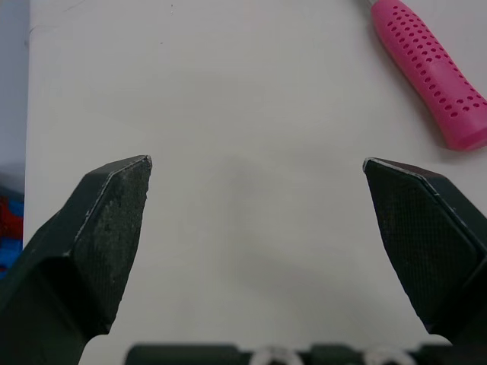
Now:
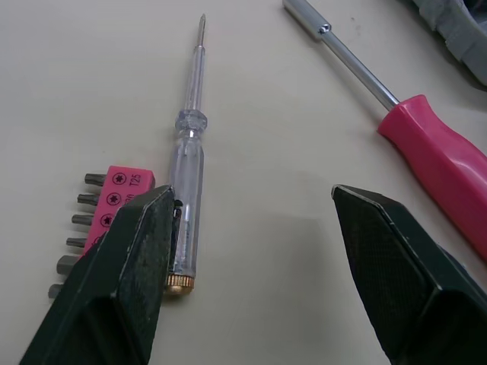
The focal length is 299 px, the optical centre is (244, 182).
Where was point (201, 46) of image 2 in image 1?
out of view
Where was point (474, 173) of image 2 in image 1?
out of view
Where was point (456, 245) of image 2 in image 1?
out of view
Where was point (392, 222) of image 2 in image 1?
on the gripper
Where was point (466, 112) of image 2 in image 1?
out of view
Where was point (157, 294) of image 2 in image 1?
on the gripper
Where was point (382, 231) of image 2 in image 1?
on the gripper
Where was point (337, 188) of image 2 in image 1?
on the gripper
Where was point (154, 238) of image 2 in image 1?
on the gripper
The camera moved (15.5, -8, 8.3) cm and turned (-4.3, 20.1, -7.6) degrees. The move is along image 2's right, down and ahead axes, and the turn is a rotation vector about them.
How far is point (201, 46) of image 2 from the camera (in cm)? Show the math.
Same point in image 1: out of view, so can't triangulate
Depth ≈ 14.3 cm
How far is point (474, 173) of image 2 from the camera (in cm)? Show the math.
Same point in image 1: out of view, so can't triangulate
Depth ≈ 10.2 cm
